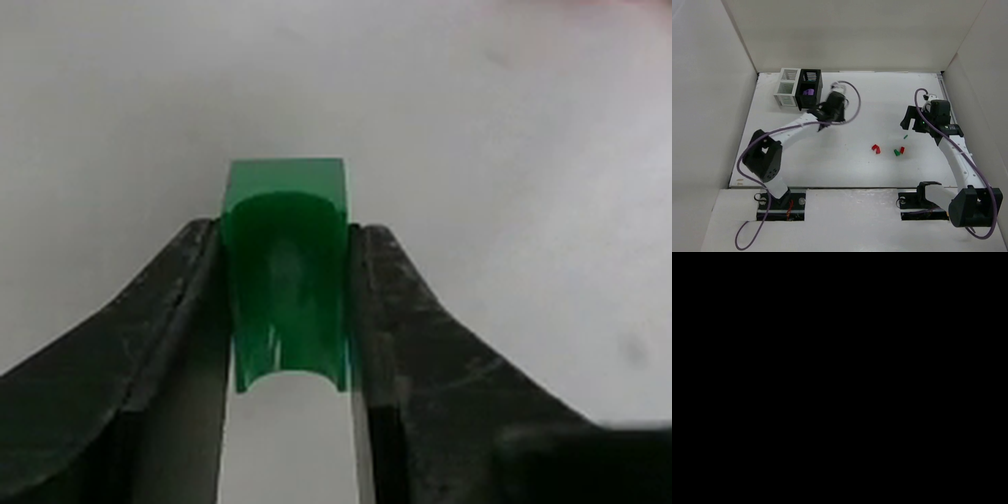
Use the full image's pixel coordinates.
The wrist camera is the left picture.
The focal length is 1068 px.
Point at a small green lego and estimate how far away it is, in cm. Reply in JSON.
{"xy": [284, 274], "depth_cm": 14.3}
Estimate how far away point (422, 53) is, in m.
0.180
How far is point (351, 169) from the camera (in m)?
0.185
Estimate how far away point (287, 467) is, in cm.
19.9
